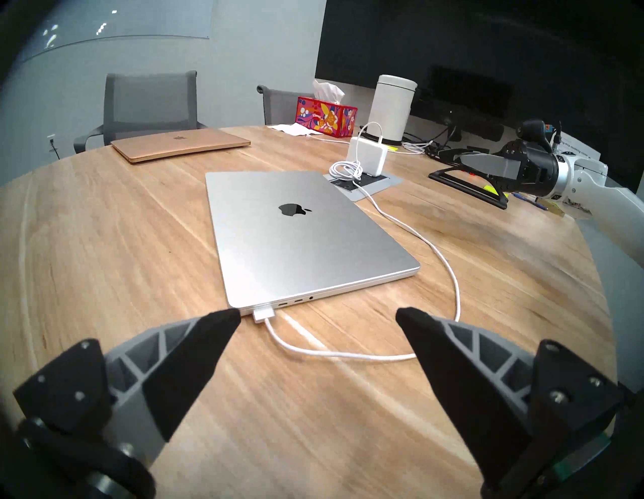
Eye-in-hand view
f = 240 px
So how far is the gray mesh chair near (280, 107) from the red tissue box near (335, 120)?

293 mm

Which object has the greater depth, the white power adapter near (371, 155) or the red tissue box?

the red tissue box

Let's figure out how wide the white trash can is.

157 mm

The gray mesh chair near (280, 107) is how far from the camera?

1020 mm

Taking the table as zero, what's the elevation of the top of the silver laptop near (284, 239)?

19 mm

